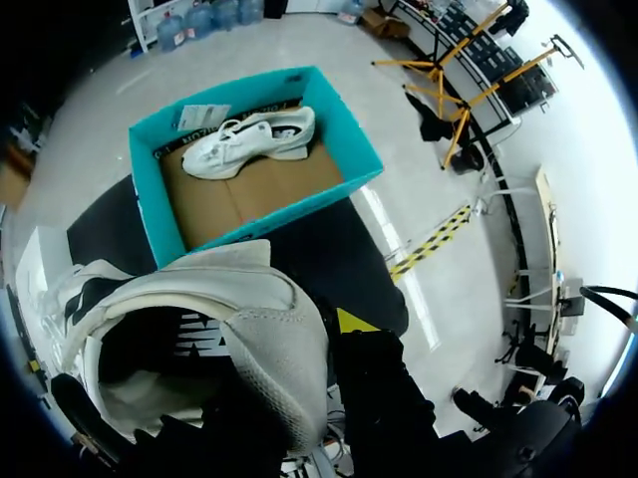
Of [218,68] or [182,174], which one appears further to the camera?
[218,68]

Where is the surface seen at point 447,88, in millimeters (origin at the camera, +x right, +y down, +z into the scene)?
(1683, -1929, 1899)

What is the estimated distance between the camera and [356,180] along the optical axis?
1.089 feet

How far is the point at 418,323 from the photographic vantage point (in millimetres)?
1386

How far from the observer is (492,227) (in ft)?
5.89

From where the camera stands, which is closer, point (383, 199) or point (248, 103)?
point (248, 103)

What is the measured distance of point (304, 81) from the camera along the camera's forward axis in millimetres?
385

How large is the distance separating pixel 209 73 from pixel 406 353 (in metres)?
2.73

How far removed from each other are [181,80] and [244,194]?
1.68 m

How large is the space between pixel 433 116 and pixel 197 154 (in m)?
2.13

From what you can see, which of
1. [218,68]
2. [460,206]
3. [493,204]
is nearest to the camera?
[218,68]

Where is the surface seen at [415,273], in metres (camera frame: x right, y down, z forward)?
(0.699, 0.286, 1.413)

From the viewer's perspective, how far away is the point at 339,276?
1.525 feet

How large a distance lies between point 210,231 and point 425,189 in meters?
1.61

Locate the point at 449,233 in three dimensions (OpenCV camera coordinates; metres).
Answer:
(1.104, -0.006, 1.558)

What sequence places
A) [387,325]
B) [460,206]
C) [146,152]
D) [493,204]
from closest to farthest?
[146,152], [387,325], [460,206], [493,204]

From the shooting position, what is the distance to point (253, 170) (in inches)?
17.17

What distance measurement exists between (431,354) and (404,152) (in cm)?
170.2

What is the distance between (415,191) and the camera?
1.50 meters

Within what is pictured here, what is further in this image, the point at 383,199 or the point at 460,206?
the point at 460,206

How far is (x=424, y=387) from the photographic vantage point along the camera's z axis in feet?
4.44

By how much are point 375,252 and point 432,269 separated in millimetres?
1243

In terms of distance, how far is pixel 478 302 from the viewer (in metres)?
1.62
